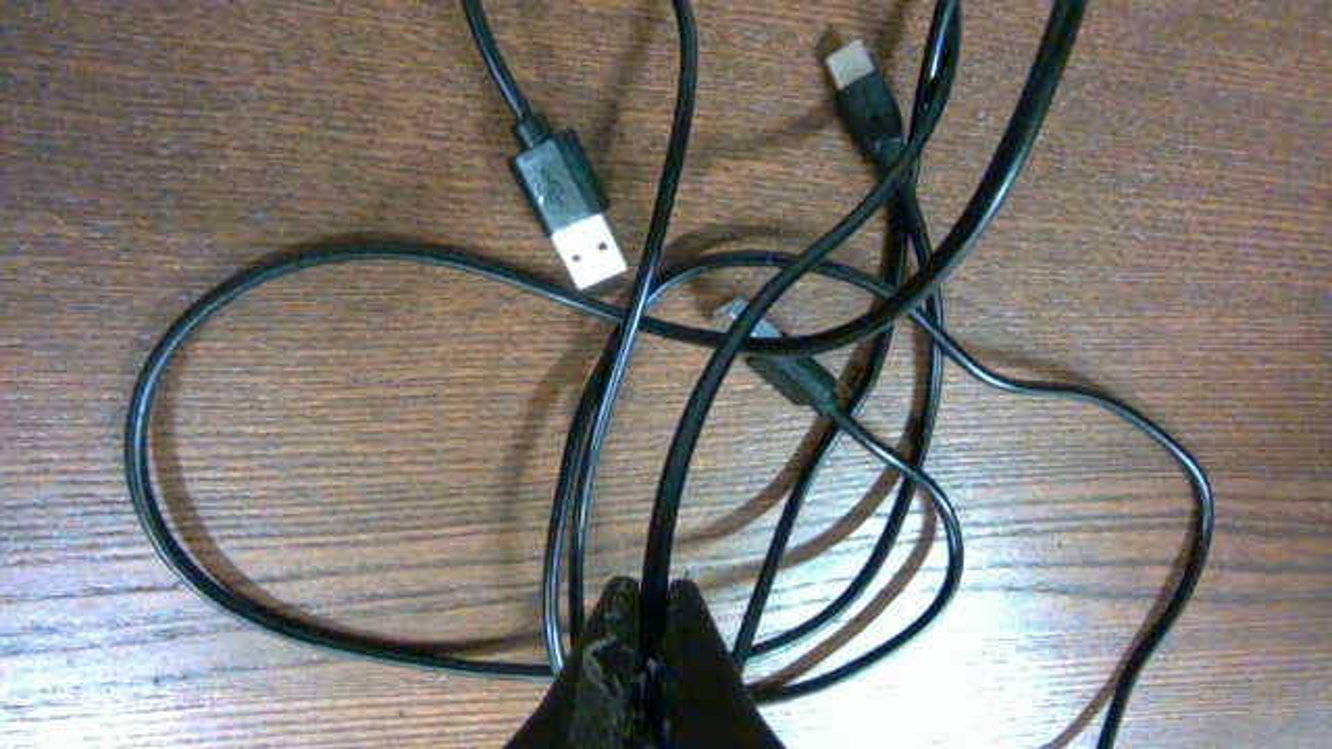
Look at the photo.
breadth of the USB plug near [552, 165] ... 1.4 centimetres.
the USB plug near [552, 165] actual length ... 3.6 centimetres.
